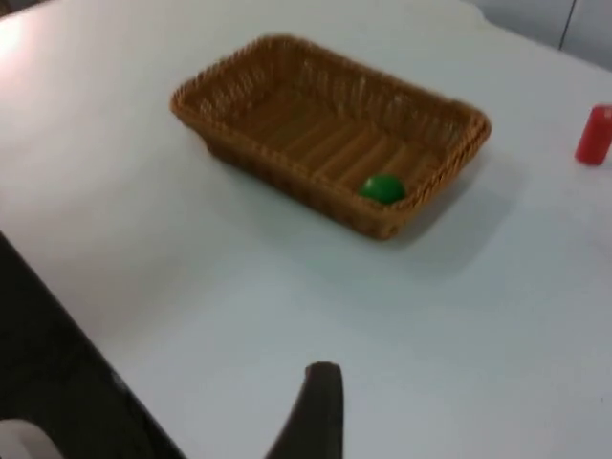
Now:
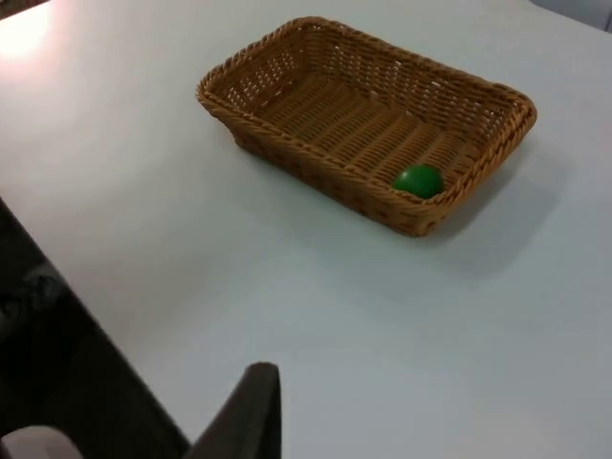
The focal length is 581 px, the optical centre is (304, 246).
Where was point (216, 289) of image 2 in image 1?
[190, 290]
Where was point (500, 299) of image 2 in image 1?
[457, 298]
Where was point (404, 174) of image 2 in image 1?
[369, 182]
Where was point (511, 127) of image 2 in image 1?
[467, 140]
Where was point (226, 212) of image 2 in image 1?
[199, 218]
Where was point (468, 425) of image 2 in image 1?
[426, 413]
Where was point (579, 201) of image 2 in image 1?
[530, 208]
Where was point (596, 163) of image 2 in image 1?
[545, 173]
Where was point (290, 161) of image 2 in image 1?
[261, 169]
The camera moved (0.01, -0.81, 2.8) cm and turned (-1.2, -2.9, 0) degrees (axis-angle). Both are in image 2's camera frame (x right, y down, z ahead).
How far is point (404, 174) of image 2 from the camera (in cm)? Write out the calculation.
Same point in image 1: (369, 182)
Lens distortion: small
Without the rotation = (369, 182) rotated by (1.2, 2.9, 0) degrees = (399, 169)
Disparity in x = 399 - 404 = -5 px, too small to triangulate
Estimated depth ~ 49.9 cm
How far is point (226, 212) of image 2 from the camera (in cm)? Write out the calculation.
Same point in image 1: (199, 218)
Lens distortion: small
Without the rotation = (199, 218) rotated by (1.2, 2.9, 0) degrees = (229, 206)
Disparity in y = 206 - 212 = -6 px, too small to triangulate
Estimated depth ~ 55.2 cm
